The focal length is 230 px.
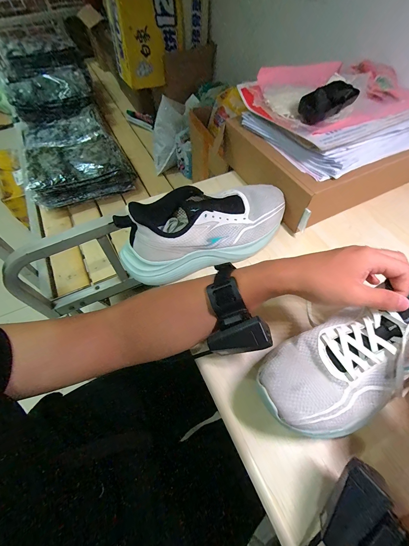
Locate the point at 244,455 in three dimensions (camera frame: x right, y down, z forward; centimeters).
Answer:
(4.5, 20.3, 26.1)

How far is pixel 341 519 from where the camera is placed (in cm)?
19.6

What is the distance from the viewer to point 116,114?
47.11 inches

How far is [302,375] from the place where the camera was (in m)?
0.242

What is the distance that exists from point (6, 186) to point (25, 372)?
152.9 centimetres

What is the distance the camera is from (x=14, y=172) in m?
1.361

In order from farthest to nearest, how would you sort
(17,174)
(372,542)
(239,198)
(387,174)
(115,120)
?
(17,174) → (115,120) → (387,174) → (239,198) → (372,542)

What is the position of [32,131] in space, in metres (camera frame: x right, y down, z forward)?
(-0.815, -0.672, 1.113)

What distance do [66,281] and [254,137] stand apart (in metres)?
0.680

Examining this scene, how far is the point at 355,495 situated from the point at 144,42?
1253mm

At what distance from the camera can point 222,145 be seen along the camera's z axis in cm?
50.1

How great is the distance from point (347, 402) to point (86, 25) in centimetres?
199.0

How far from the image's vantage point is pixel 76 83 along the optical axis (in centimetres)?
111.5

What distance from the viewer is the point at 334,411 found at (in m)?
0.229

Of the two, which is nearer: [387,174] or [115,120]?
[387,174]

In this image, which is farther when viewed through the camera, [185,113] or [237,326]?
[185,113]

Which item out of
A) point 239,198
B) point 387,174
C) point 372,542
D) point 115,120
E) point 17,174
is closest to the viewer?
point 372,542

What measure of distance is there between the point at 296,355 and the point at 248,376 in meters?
0.072

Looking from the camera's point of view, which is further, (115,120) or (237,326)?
(115,120)

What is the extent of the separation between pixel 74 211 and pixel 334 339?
967 millimetres

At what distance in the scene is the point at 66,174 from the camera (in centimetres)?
86.9

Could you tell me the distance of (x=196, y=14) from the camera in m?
0.848

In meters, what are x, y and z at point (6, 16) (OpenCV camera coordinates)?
(-1.313, -1.697, 1.555)
